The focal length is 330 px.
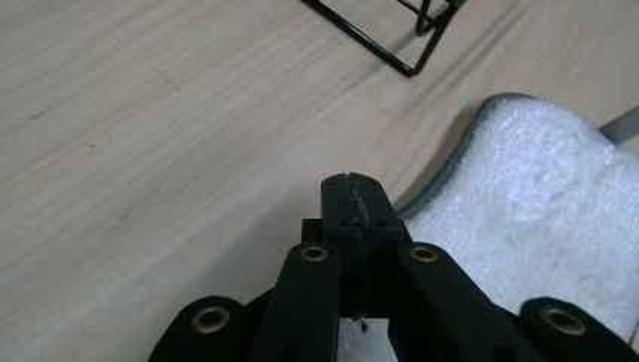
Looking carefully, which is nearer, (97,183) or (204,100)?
(97,183)

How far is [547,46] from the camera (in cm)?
19.0

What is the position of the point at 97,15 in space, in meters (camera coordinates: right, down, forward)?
(-0.106, -0.079, 0.155)

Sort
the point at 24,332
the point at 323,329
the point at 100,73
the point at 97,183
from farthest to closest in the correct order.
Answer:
1. the point at 100,73
2. the point at 97,183
3. the point at 24,332
4. the point at 323,329

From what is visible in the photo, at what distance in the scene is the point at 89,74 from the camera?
140 mm

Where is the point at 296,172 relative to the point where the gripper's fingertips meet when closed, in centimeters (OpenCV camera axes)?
(-1.9, -1.1, 2.1)

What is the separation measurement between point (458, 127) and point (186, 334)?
14.4cm

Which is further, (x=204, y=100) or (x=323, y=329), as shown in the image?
(x=204, y=100)

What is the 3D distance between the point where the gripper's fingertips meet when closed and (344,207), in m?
0.026

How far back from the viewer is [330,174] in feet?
0.446

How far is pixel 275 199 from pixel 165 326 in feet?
0.185

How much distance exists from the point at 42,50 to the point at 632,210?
0.273 meters

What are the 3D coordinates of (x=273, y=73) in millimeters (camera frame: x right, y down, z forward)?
(-22, -51, 154)

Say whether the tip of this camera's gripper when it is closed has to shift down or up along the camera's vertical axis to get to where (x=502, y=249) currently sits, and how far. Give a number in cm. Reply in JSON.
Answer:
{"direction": "down", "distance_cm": 2.0}

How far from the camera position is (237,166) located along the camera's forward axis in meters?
0.132

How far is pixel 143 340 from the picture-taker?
0.337 ft

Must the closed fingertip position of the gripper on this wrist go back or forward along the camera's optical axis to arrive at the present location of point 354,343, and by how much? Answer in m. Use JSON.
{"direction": "back", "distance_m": 0.023}

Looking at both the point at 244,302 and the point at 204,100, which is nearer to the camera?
the point at 244,302

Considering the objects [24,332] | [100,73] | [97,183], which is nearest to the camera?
[24,332]

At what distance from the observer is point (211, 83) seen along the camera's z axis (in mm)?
147

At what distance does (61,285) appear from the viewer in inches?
4.16

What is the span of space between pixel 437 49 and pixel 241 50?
10.3 cm

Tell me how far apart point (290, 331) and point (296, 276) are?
0.048 feet

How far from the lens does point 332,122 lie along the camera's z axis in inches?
5.77

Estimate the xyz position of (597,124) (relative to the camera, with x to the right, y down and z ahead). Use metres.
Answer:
(0.145, -0.030, 0.169)

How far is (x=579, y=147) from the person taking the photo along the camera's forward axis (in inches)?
6.26
